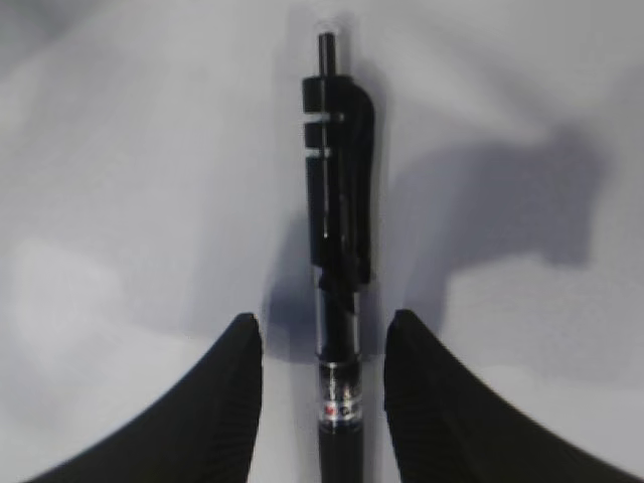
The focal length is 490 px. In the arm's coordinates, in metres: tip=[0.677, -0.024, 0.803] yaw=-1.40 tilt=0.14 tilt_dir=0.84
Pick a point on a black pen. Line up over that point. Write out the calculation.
Black pen: pixel (338, 130)
Going straight down, the gripper lands at: (319, 325)
Offset right in the image: about 0.004 m
Offset up in the image: about 0.048 m
Image right, in the arm's axes = (cos(yaw), sin(yaw)) = (cos(-1.40), sin(-1.40)) = (0.170, -0.985)
Image up, in the arm's axes = (-sin(yaw), cos(yaw)) = (0.985, 0.170)
Move = offset right * image right + offset up * image up = 0.004 * (0.170, -0.985) + 0.048 * (0.985, 0.170) = (0.048, 0.004) m
Goal = tip + move = (0.677, -0.024) + (0.048, 0.004) = (0.725, -0.020) m
Length of the move = sqrt(0.048^2 + 0.004^2) = 0.048 m
Lined up before the move (within 0.02 m)? 0.048 >= 0.02, so no
